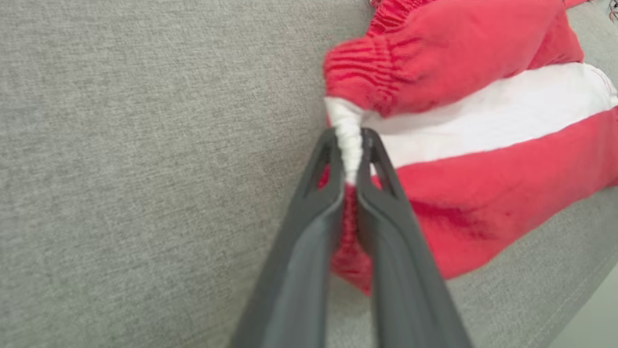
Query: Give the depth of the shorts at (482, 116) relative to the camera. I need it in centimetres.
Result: 16.8
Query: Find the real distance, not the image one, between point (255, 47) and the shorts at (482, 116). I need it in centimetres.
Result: 11.1
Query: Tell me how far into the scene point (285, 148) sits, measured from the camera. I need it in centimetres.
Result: 16.3
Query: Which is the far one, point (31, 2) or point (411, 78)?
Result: point (31, 2)
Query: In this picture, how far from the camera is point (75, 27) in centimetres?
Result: 14.8
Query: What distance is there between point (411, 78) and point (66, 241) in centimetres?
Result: 12.0
